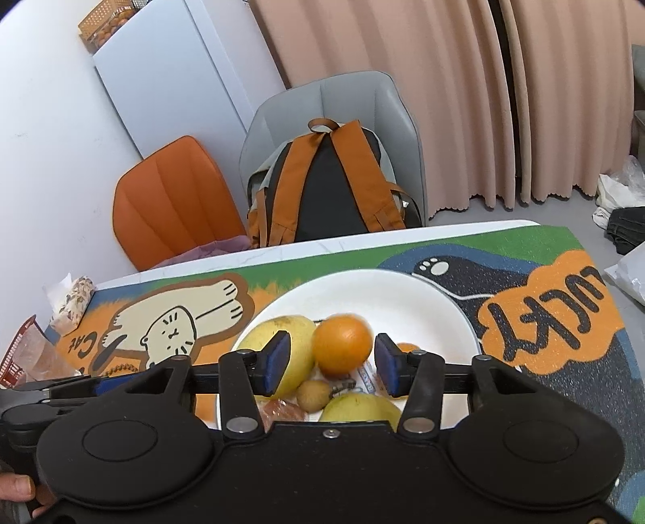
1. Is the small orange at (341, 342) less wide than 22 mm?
no
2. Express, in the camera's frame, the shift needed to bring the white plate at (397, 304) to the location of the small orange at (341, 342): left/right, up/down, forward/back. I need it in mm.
50 mm left, 20 mm down and 49 mm back
